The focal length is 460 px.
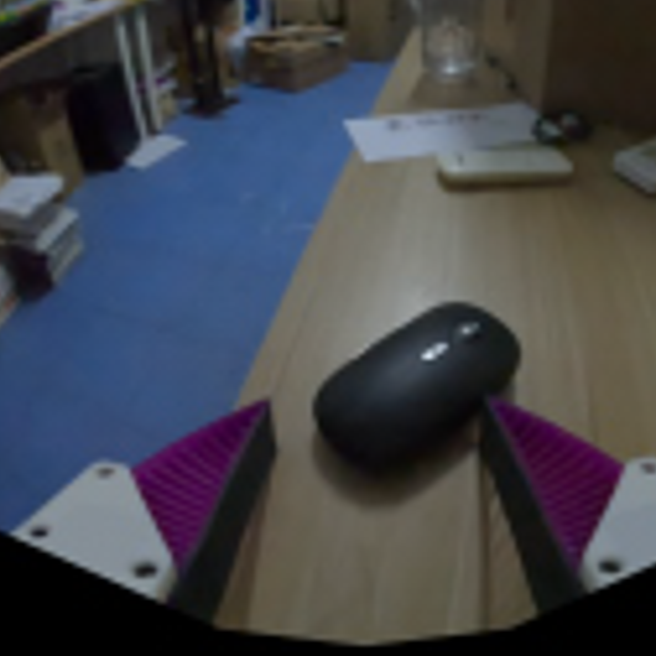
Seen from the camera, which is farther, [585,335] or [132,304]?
[132,304]

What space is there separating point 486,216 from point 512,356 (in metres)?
0.15

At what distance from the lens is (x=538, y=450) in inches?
4.90

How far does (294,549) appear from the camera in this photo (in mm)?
170

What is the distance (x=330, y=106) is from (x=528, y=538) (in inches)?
94.44

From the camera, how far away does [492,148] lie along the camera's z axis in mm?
375

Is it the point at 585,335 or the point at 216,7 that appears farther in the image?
the point at 216,7

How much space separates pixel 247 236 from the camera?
149.3 cm

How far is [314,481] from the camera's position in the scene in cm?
19.1

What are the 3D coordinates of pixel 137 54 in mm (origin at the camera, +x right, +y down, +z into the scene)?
(-1020, -1330, 1878)

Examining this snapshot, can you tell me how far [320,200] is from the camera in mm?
1608

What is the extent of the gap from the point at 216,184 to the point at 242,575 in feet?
5.70

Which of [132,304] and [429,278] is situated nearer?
[429,278]

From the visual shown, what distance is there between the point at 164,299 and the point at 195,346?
22.4cm

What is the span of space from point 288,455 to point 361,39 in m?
3.15

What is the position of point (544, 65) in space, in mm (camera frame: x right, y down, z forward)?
(223, -263, 373)

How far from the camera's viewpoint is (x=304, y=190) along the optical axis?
1662 millimetres

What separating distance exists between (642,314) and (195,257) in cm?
136.7

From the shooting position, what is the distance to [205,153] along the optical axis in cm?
191.0

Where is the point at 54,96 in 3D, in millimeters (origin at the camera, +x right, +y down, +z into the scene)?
(-1196, -894, 1484)

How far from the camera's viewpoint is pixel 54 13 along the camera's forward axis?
133.1 centimetres

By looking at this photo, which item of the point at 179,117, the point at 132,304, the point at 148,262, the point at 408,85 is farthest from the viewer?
the point at 179,117

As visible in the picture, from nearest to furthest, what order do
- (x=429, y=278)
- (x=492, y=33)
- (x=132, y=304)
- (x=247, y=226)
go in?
1. (x=429, y=278)
2. (x=492, y=33)
3. (x=132, y=304)
4. (x=247, y=226)
